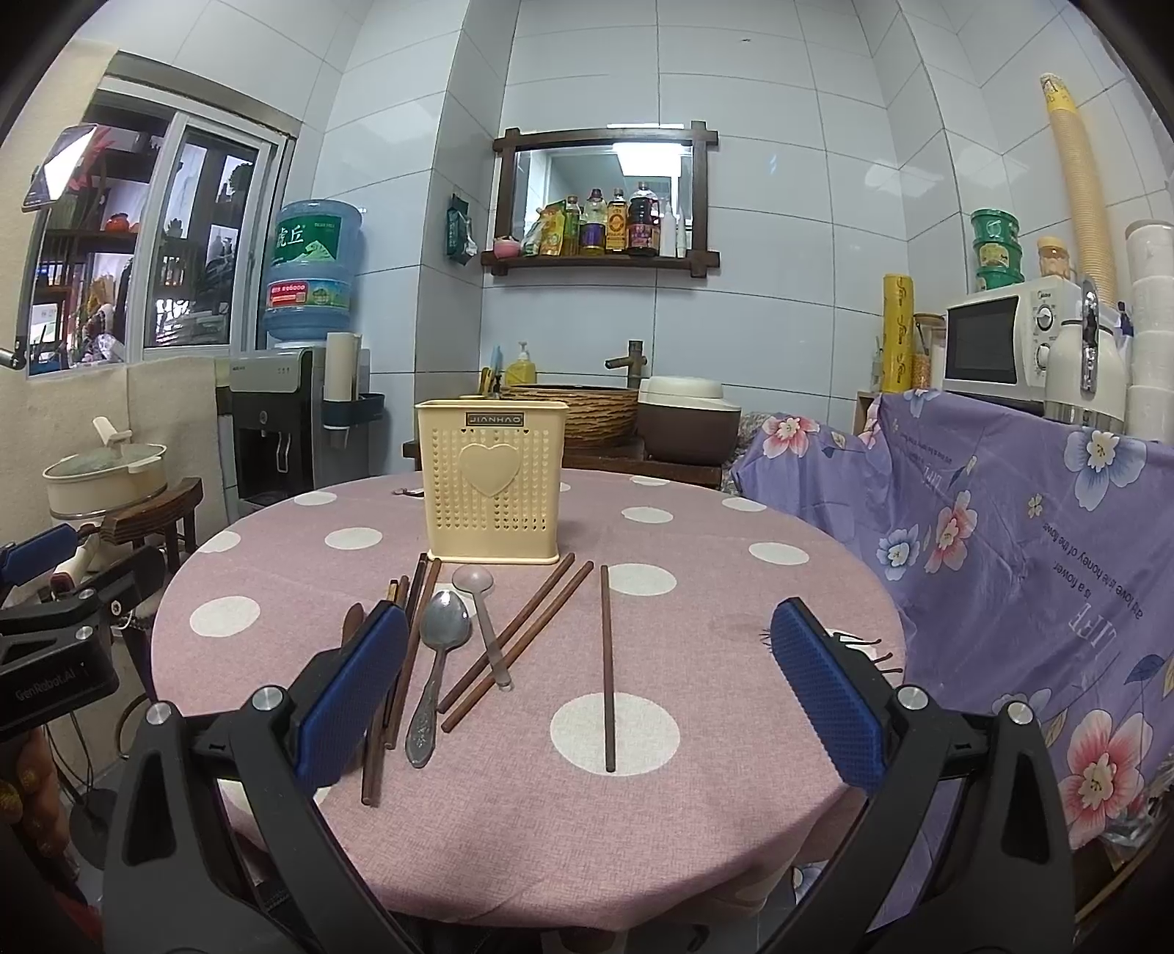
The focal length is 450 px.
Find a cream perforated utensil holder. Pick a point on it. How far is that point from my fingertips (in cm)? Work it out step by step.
Where the fingertips would meet: at (591, 598), depth: about 12.9 cm
Cream perforated utensil holder: at (491, 483), depth: about 41.4 cm
Ahead = object depth - fingertip depth = 41.4 - 12.9 = 28.5 cm
Right of the fingertips: about -9.0 cm
Down from the fingertips: about -2.7 cm
Total distance = sqrt(ahead^2 + right^2 + down^2) = sqrt(28.5^2 + (-9.0)^2 + (-2.7)^2) = 30.0 cm
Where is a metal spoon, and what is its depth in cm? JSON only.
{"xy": [439, 660], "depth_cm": 27.1}
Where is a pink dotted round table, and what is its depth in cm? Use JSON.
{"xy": [698, 807], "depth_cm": 16.5}
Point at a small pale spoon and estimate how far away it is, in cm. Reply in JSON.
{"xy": [481, 609], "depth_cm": 34.4}
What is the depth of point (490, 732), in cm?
21.3
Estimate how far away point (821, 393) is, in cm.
130.4
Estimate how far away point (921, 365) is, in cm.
99.1
